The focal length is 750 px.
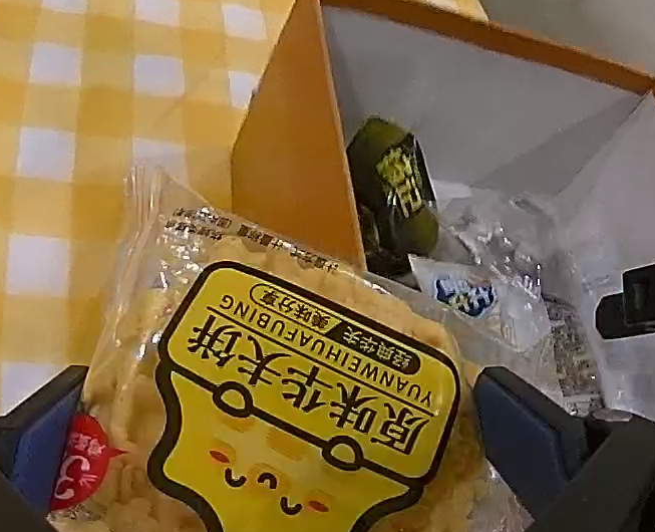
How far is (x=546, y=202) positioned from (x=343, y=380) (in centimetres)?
35.9

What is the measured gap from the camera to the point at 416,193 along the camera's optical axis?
0.353m

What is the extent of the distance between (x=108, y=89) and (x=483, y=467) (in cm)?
31.4

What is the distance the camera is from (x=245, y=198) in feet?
1.115

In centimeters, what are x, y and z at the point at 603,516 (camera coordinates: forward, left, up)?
(7.3, -2.9, -2.7)

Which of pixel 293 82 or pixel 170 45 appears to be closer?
pixel 293 82

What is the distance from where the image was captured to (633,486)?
0.080m

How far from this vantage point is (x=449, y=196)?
0.422 metres

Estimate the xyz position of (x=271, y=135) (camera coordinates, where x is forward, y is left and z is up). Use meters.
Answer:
(0.313, 0.024, 0.055)

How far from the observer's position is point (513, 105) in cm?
37.9

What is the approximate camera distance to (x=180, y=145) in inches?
14.62

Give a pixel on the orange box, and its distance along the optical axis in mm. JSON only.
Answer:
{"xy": [493, 33], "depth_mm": 338}

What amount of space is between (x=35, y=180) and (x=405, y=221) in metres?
0.173

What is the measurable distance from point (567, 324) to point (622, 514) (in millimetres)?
293

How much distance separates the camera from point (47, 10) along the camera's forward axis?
1.266ft

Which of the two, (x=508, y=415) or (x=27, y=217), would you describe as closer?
(x=508, y=415)

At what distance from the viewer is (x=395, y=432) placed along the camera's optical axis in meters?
0.118

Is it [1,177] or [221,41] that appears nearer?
[1,177]
